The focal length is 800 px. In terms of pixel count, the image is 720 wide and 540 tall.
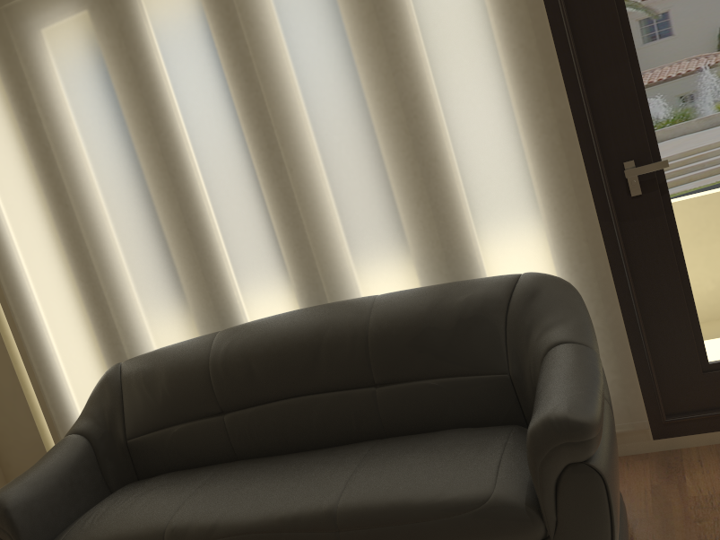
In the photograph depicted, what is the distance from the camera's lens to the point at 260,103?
10.8ft

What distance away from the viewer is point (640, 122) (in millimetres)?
2911

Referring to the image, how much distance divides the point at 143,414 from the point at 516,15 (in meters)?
2.18

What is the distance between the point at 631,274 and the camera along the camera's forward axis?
3.05 metres

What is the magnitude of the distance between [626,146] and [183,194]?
1.85 meters

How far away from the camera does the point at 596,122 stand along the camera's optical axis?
2956 mm

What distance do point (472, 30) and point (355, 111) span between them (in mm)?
548

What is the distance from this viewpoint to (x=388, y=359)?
293 cm

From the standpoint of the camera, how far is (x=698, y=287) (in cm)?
302

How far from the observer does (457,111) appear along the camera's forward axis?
3.06 metres

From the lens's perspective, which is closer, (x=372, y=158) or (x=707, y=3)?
(x=707, y=3)

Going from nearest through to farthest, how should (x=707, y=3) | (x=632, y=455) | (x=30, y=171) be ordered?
1. (x=707, y=3)
2. (x=632, y=455)
3. (x=30, y=171)

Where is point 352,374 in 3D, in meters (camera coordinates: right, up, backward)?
(-0.03, -0.39, -2.98)

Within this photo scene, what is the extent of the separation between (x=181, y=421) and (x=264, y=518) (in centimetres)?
86

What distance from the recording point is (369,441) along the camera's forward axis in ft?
9.59

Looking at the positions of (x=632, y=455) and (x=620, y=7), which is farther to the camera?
(x=632, y=455)

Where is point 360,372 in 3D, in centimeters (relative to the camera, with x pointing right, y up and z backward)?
(0, -38, -297)

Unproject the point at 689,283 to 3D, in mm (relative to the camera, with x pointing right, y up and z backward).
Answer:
(1238, -49, -3009)

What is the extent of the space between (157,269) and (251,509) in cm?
141

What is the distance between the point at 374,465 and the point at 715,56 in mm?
1848

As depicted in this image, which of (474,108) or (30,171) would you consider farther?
(30,171)

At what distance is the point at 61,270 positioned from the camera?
3.80m

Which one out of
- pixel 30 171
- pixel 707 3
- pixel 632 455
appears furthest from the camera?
pixel 30 171
